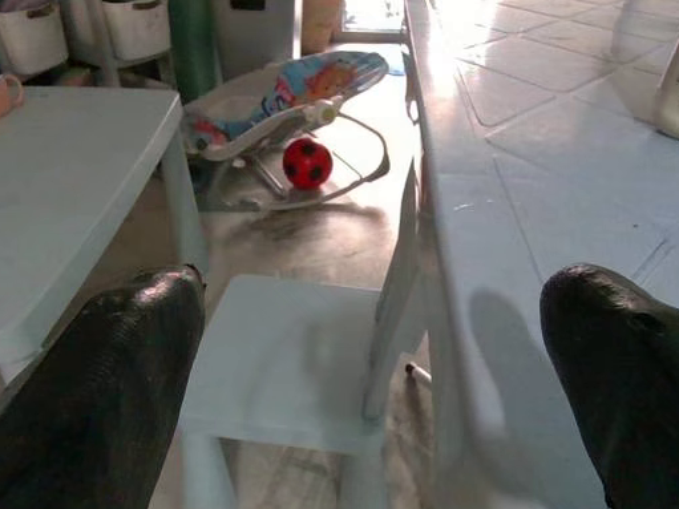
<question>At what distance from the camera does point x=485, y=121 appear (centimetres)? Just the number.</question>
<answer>31.7</answer>
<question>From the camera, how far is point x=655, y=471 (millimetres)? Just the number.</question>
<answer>67</answer>
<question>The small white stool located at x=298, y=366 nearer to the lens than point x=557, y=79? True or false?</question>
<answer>false</answer>
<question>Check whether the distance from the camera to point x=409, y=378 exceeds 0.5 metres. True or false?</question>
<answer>true</answer>
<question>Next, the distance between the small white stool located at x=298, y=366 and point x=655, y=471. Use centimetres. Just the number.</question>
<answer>68.9</answer>
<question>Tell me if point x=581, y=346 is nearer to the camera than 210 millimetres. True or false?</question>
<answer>true</answer>
